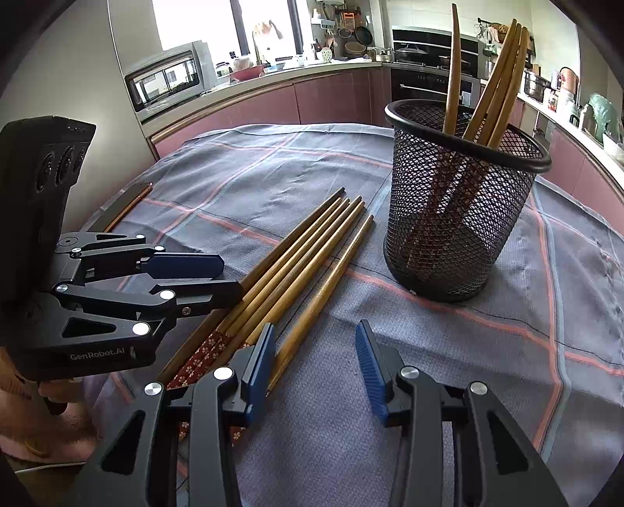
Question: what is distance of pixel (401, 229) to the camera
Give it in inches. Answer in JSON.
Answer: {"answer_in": 5.0}

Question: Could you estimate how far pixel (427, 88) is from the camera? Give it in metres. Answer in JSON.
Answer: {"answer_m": 1.473}

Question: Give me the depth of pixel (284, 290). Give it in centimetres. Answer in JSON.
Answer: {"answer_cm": 14.7}

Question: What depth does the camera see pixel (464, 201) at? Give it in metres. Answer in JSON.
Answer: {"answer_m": 0.083}

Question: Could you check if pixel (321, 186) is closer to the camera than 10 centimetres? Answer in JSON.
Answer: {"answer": false}

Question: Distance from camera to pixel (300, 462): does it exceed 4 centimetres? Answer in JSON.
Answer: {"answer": true}

